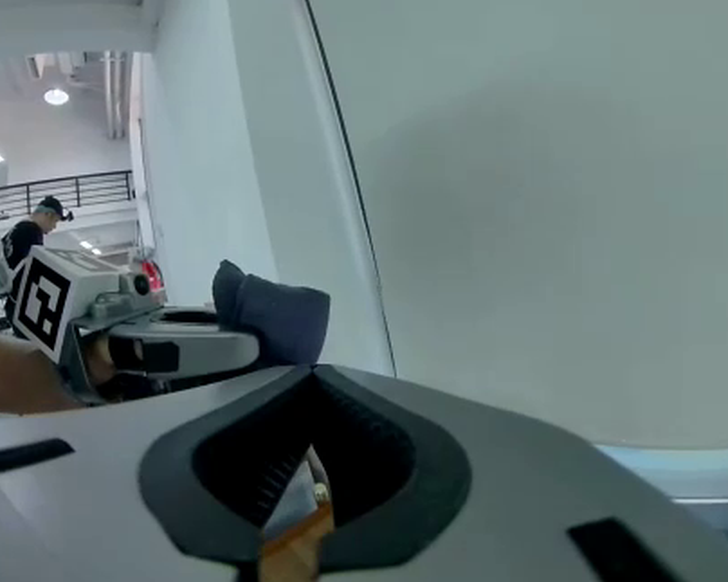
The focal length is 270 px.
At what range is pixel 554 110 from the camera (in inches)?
11.45

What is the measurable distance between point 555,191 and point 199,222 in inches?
39.38

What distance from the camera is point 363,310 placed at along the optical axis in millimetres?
625

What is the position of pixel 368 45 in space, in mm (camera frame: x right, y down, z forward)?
(29, -500, 425)

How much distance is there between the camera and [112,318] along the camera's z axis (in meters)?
0.146

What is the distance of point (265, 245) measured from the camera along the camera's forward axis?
474mm

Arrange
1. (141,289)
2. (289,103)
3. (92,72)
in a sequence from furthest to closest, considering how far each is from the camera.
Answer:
(92,72), (289,103), (141,289)

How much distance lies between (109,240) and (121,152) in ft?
6.689

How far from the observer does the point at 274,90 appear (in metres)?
0.447

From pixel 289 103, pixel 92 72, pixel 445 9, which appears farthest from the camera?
pixel 92 72

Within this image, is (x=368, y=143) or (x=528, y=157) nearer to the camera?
(x=528, y=157)

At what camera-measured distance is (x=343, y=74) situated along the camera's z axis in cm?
49.2

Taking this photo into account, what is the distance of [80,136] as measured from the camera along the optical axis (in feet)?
10.283

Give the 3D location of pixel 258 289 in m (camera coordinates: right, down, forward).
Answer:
(-0.065, 0.000, 0.162)

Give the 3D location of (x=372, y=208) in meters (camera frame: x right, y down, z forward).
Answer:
(0.020, -0.176, 0.566)

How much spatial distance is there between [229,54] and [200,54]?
14.79 inches

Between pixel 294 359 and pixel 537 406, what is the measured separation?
0.457 meters

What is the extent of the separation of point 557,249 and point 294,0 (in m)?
0.853

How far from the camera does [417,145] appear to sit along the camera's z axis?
448mm

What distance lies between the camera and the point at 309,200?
1.695 ft

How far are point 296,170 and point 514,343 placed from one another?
50.9 cm

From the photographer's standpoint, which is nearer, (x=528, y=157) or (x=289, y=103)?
(x=528, y=157)
